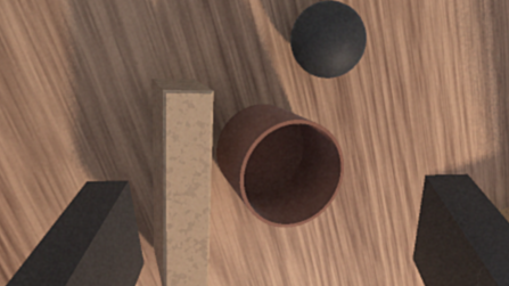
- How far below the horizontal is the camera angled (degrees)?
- 67 degrees
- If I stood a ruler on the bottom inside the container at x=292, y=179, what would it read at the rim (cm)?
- 3 centimetres
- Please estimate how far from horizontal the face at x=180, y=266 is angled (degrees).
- 0 degrees
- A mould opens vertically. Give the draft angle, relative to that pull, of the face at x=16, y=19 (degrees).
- 90 degrees
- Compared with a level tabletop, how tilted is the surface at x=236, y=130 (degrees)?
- 89 degrees
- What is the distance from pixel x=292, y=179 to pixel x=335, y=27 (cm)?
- 6 centimetres
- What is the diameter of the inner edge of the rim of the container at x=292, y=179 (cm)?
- 3 centimetres
